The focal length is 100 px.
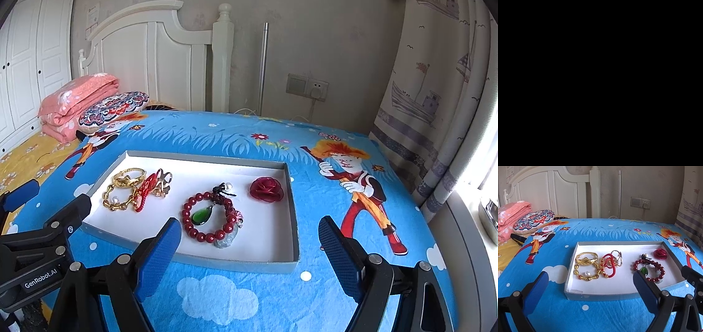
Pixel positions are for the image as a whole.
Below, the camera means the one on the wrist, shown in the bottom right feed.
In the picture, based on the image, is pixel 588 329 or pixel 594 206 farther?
pixel 594 206

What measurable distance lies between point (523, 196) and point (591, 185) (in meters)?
0.92

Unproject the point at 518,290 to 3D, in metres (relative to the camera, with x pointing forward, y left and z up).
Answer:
(0.177, 0.196, -0.107)

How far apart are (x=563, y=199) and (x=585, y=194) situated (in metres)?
0.23

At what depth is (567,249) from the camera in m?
0.32

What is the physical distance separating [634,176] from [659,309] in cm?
89.6

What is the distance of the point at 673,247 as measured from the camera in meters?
0.35

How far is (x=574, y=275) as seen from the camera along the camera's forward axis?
9.11 inches

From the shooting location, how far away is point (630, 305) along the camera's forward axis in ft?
0.58

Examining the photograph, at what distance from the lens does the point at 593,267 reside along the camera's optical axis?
0.26 m

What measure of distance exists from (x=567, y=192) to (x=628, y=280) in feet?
2.95

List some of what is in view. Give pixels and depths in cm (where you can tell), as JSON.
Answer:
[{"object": "shallow white tray", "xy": [599, 296], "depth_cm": 16.9}, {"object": "gold bead chain", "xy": [587, 273]}, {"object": "silver ring", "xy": [617, 257]}, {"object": "blue cartoon blanket", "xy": [591, 317], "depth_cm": 15.8}, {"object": "gold bangle", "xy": [586, 259]}]

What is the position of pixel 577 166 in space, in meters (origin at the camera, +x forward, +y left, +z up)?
(0.678, 0.191, 0.738)

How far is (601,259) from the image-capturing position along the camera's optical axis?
281 mm

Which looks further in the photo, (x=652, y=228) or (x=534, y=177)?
(x=534, y=177)

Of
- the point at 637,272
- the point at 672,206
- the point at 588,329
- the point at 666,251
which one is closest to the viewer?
the point at 637,272

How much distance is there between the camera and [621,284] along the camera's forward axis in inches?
8.62

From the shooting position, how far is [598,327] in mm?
142
